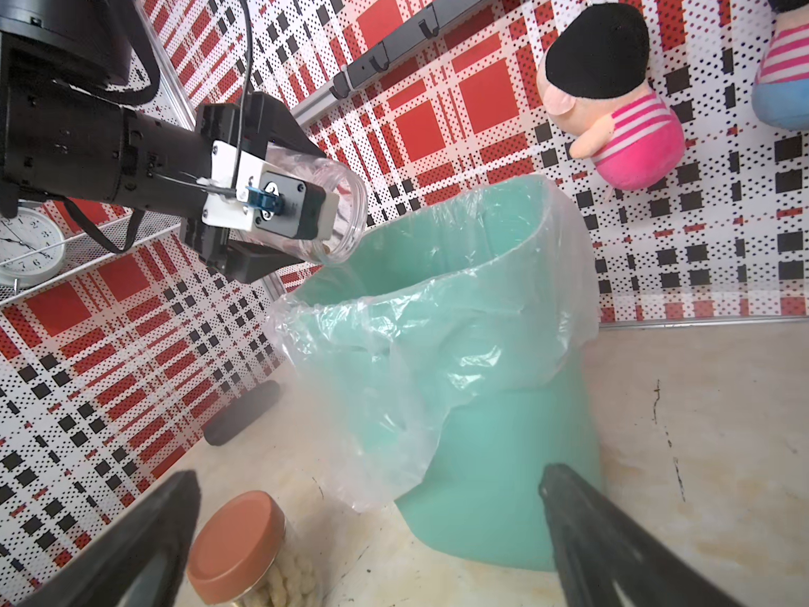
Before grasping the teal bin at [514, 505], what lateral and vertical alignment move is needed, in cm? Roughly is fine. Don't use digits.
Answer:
Right by ten centimetres / down by fifteen centimetres.
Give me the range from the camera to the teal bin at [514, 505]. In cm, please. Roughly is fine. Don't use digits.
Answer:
Twenty-five centimetres.
